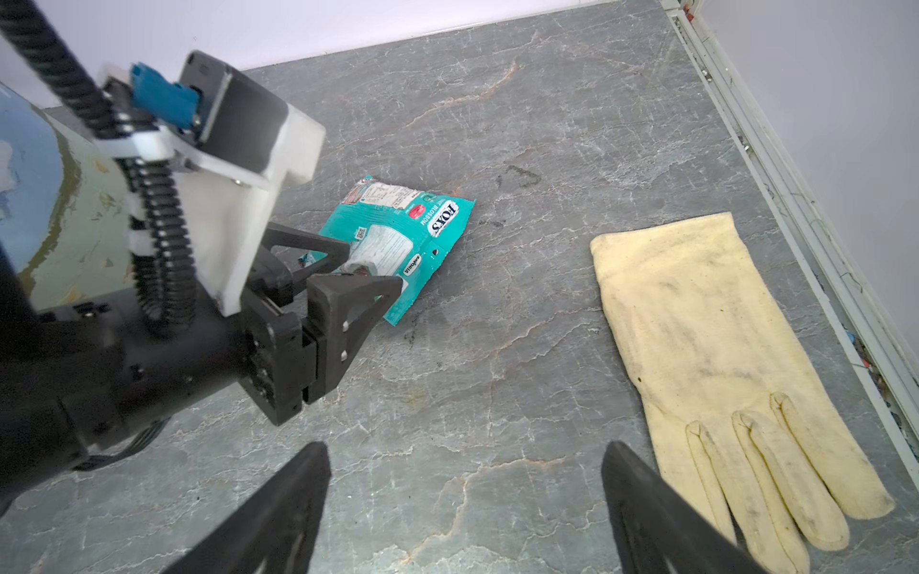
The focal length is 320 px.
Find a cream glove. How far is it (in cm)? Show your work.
Position in the image: (721, 348)
Endpoints: (650, 435), (803, 348)
Apparent size = sqrt((803 - 650)^2 + (435 - 348)^2) = 176 px
Actual size: about 13.8 cm
Distance = focal length * actual size / apparent size = 320 * 13.8 / 176 = 25.1 cm
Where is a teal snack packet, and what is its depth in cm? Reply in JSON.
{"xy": [397, 238], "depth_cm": 28.7}
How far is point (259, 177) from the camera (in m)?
0.133
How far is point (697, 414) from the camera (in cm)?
24.1
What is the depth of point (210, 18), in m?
0.513
